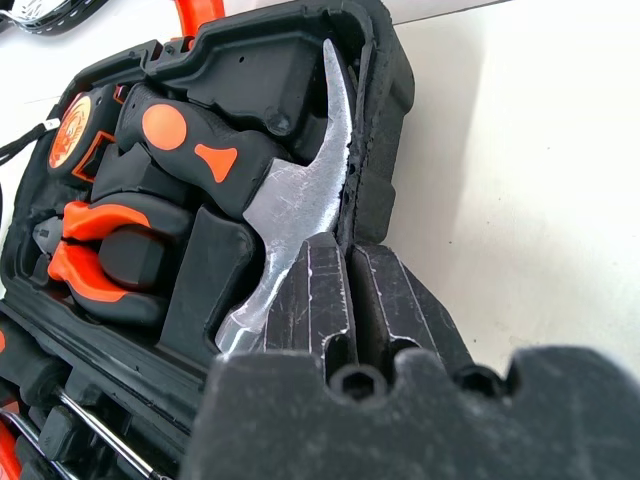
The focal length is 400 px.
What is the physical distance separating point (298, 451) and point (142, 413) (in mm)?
119

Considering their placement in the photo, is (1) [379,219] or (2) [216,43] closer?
(1) [379,219]

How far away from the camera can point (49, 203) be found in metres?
0.224

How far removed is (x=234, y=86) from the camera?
0.508ft

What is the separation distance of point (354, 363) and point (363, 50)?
8.8 centimetres

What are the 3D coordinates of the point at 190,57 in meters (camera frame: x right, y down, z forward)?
(-0.054, -0.078, 0.170)

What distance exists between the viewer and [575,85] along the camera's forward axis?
11.6cm

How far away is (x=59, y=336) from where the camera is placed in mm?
175

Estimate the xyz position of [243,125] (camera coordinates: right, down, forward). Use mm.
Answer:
(-28, -43, 151)

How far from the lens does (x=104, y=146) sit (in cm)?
20.9

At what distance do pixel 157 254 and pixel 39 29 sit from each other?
38.4cm

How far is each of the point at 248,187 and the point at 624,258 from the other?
0.354 ft

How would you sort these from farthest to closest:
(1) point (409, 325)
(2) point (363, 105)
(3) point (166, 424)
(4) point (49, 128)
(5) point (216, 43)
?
(4) point (49, 128), (5) point (216, 43), (3) point (166, 424), (2) point (363, 105), (1) point (409, 325)

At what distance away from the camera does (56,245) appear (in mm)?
206

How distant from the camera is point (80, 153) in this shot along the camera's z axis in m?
0.207

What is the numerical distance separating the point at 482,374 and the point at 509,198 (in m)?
0.077

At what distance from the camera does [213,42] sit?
6.55 inches

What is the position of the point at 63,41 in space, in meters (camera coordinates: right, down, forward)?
(-0.260, -0.203, 0.402)

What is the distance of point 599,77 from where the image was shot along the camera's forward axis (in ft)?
0.371

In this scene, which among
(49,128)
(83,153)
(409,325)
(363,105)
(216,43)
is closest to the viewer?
(409,325)

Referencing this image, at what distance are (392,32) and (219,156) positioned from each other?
0.234ft

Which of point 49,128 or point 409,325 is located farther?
point 49,128
